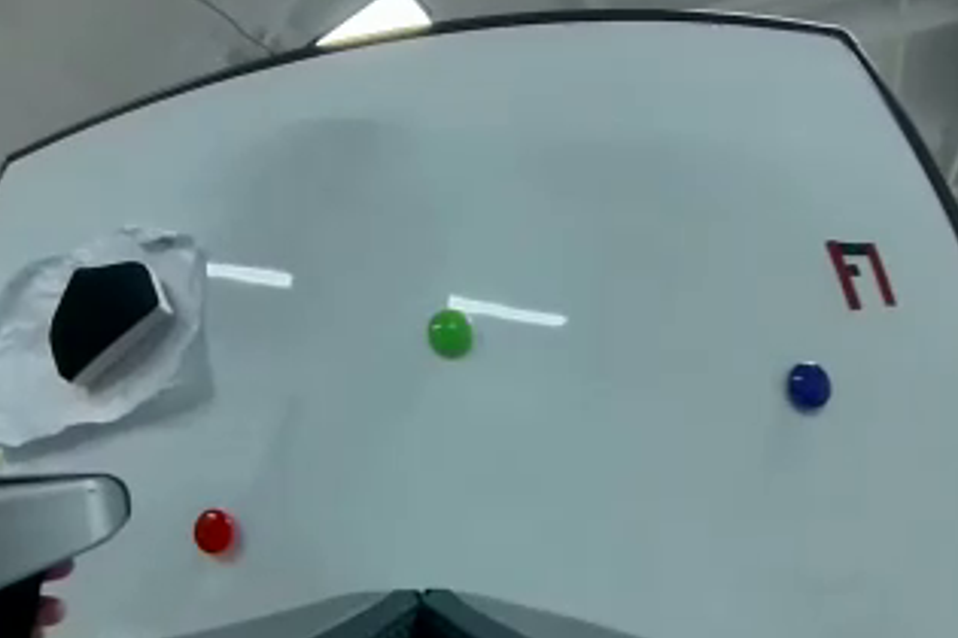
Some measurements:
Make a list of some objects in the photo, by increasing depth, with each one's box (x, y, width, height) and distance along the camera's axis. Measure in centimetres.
blue round magnet: [788, 362, 45, 48], 24.0 cm
red round magnet: [192, 507, 45, 49], 27.8 cm
green round magnet: [429, 310, 45, 48], 29.6 cm
black hexagonal object: [49, 261, 121, 122], 33.3 cm

